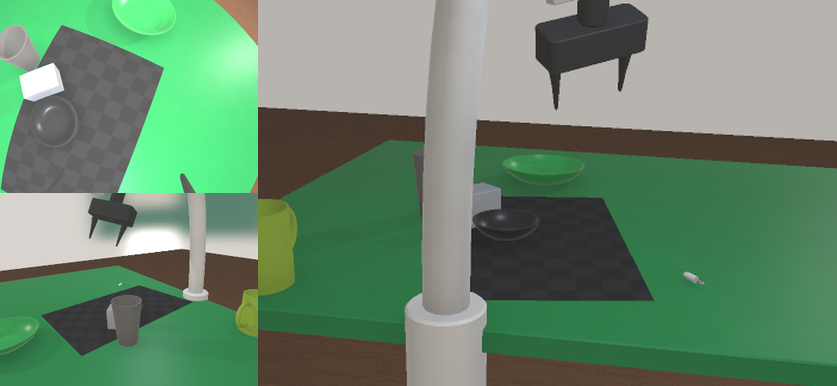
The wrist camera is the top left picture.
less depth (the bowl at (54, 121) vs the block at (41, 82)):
The block.
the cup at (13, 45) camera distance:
26.3 centimeters.
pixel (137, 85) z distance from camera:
36.2 centimeters.
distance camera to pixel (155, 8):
39.8 centimeters.
